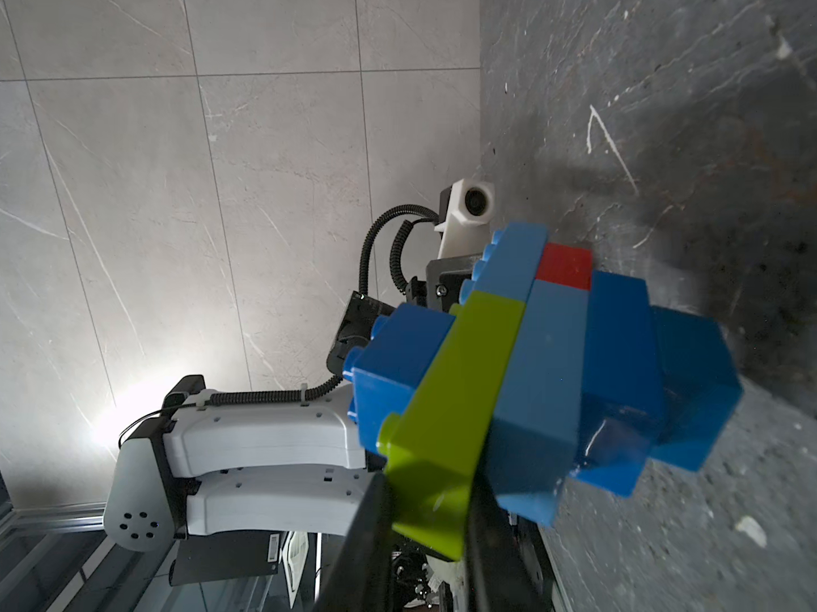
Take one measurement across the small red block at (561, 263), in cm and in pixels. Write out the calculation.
Real span ≈ 1.8 cm
Endpoints: (541, 259), (591, 271)
Apparent span = √((591 - 541)² + (271 - 259)²) = 51 px
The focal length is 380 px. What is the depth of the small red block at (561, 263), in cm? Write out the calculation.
Depth = focal length × real span / apparent span = 380 × 1.8 / 51 = 13.4 cm
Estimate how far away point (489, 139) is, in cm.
49.6
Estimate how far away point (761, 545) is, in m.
0.12
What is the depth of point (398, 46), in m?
0.57
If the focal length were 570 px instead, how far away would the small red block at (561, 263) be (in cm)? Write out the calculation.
Depth = focal length × real span / apparent span = 570 × 1.8 / 51 = 20.1 cm
